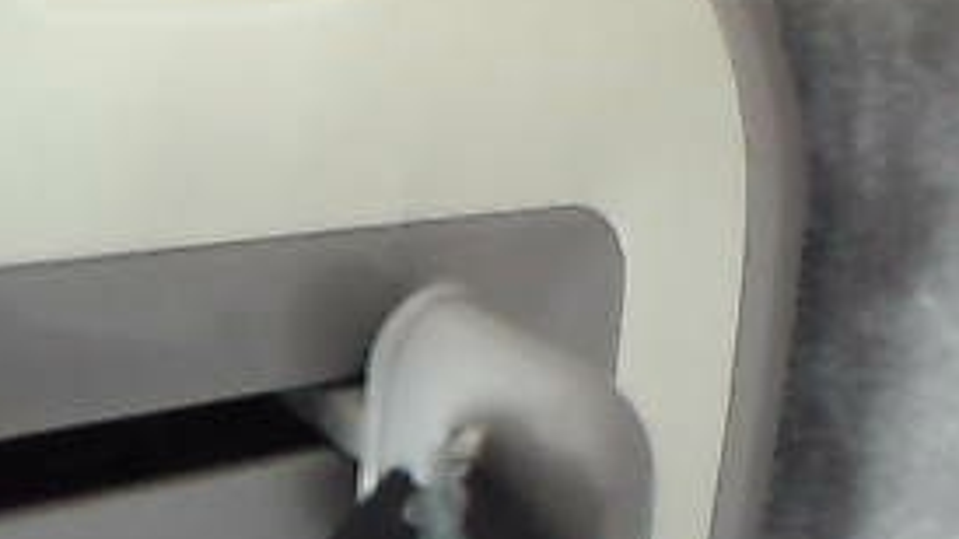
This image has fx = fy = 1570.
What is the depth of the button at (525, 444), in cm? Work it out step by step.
Real size ~ 2.8 cm
Endpoints: (368, 372), (651, 502)
Size in the image = sqrt((651 - 368)**2 + (502 - 372)**2) = 311 px
Depth = focal length * real size / size in the image = 1570 * 2.8 / 311 = 14.1 cm
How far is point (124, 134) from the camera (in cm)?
13.1
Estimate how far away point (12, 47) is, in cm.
12.8
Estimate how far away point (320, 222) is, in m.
0.14
